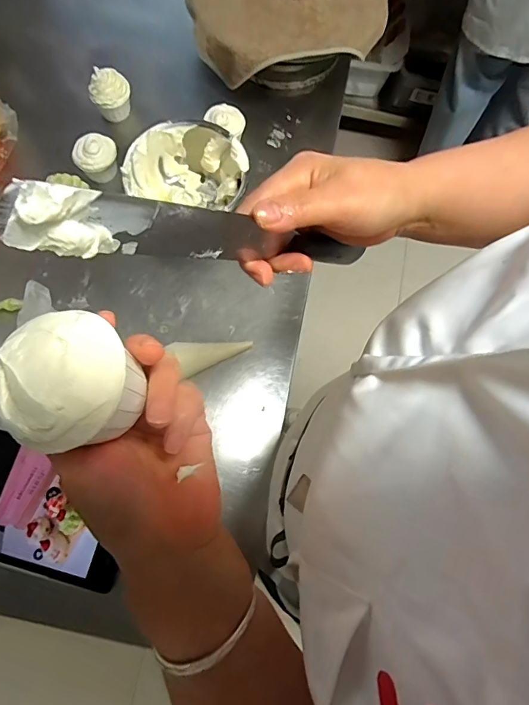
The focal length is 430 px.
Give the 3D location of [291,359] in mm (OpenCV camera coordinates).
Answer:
(40, 11, 651)

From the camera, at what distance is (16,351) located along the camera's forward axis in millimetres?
182

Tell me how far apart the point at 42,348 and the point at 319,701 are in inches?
7.58

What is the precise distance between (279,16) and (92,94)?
1.075 ft

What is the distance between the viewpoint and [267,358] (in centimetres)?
64.1

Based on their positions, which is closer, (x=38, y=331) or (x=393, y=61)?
(x=38, y=331)

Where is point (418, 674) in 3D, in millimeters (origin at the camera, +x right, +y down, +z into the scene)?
(59, 125, 165)

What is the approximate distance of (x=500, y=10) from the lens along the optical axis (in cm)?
94.2

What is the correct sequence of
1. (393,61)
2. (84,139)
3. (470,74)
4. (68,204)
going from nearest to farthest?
(68,204) < (84,139) < (470,74) < (393,61)

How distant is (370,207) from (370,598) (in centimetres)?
21.4

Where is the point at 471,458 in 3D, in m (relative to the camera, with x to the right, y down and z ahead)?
(0.094, 0.048, 0.198)

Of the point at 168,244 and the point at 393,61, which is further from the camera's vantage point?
the point at 393,61

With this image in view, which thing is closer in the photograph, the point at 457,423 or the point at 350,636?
the point at 350,636

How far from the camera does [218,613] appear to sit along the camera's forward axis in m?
0.224

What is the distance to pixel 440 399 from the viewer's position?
222mm

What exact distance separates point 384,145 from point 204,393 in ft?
5.068

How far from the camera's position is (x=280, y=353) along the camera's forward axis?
648mm

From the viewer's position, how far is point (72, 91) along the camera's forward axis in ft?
4.660

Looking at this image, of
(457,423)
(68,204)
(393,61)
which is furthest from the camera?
(393,61)

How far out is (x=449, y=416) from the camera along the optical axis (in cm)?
21.5

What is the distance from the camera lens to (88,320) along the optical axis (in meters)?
0.189

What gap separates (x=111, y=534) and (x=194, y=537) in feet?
0.142

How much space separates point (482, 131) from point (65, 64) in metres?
1.291
